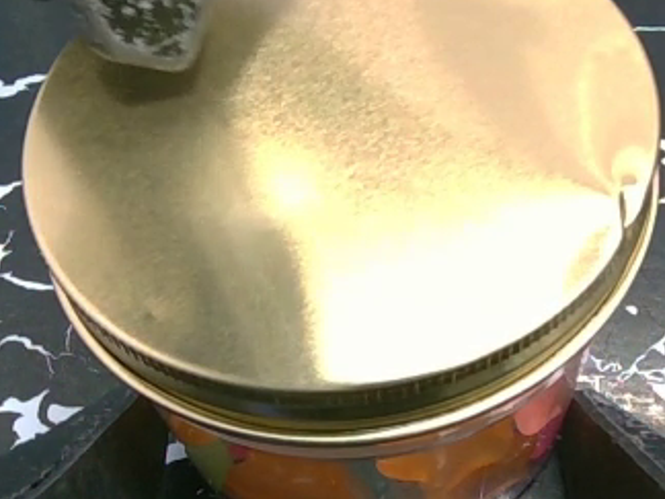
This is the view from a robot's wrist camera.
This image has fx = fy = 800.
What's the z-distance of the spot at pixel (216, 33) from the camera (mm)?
Maybe 113 mm.
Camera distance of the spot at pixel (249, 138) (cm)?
I'd estimate 10.1 cm.
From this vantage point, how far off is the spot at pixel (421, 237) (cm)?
Around 9.0 cm.
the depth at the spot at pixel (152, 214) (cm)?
About 9.7 cm from the camera.
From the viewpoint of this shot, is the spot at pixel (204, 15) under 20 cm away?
yes
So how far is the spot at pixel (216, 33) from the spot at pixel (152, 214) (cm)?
Somewhere around 3.1 cm.
